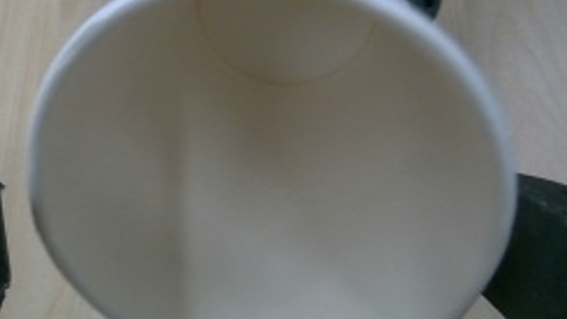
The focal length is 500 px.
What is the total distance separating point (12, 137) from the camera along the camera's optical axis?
0.211m

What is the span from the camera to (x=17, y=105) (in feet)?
0.715

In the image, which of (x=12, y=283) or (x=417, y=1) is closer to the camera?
(x=417, y=1)

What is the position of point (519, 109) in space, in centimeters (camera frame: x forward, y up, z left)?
(19.6, 1.8, -8.4)

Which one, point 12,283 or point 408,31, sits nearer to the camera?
point 408,31

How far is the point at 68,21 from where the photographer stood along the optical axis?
23.3 cm

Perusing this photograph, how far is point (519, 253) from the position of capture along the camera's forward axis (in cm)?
8.0

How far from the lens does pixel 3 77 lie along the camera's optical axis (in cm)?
22.5

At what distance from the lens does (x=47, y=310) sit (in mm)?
181

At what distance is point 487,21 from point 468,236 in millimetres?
160

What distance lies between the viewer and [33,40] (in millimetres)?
231

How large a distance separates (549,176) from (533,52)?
0.050 metres

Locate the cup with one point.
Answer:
(269, 162)

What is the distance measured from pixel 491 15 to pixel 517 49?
1.8 cm

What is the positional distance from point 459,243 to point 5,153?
0.199 meters

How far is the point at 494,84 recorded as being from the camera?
0.659 feet

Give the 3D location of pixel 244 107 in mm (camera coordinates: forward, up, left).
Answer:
(109, 11, 9)
